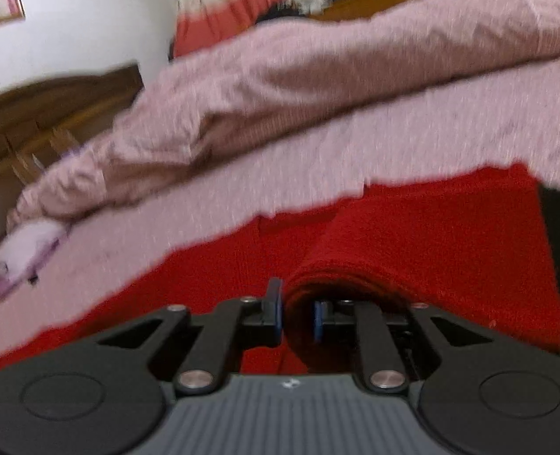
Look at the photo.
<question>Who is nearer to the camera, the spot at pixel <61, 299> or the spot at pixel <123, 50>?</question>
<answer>The spot at pixel <61, 299> is nearer.</answer>
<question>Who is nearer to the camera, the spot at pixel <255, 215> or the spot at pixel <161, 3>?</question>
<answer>The spot at pixel <255, 215> is nearer.</answer>
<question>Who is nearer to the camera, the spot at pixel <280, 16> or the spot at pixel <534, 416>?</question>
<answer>The spot at pixel <534, 416> is nearer.</answer>
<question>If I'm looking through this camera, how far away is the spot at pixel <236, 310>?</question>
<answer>9.0 cm.</answer>
